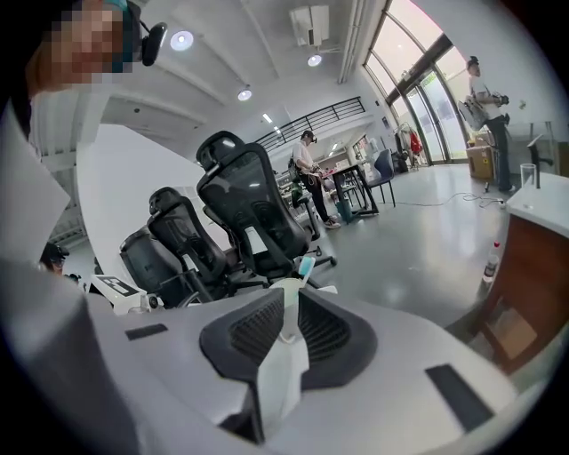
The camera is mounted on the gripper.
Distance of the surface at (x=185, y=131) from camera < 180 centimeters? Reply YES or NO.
NO.

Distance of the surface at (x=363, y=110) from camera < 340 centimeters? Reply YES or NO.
NO.

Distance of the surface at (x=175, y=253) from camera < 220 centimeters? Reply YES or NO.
YES.

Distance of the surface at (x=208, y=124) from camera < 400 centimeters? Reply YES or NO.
NO.

